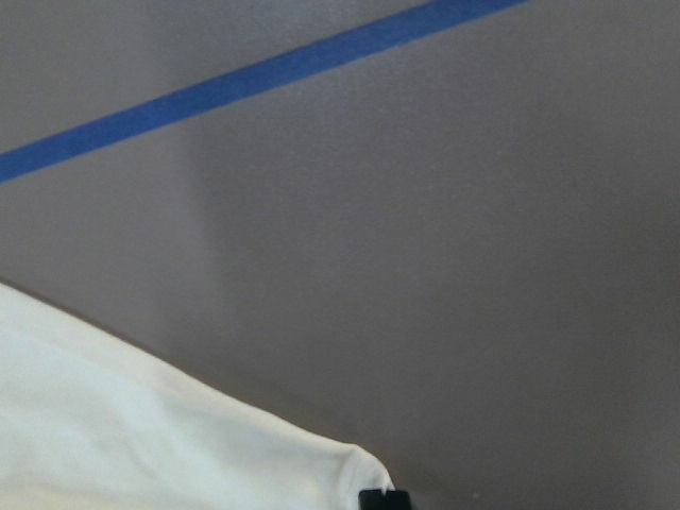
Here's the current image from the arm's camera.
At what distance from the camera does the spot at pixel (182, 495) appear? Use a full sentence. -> In this image, the depth of the spot at pixel (182, 495) is roughly 16.8 cm.
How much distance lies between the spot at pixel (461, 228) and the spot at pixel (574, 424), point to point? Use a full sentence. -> The spot at pixel (461, 228) and the spot at pixel (574, 424) sit about 7.1 cm from each other.
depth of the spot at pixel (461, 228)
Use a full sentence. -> The spot at pixel (461, 228) appears at a camera distance of 15.9 cm.
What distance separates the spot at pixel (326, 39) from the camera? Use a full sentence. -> The estimated depth of the spot at pixel (326, 39) from the camera is 16.4 cm.
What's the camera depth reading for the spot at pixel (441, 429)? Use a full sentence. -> From the viewpoint of this photo, the spot at pixel (441, 429) is 16.1 cm away.
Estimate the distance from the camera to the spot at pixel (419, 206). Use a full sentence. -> In camera coordinates, the spot at pixel (419, 206) has a depth of 16.1 cm.
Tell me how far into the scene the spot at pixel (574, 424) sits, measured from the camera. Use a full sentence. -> In camera coordinates, the spot at pixel (574, 424) has a depth of 15.5 cm.
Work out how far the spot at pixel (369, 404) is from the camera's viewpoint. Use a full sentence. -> The distance from the camera to the spot at pixel (369, 404) is 16.4 cm.
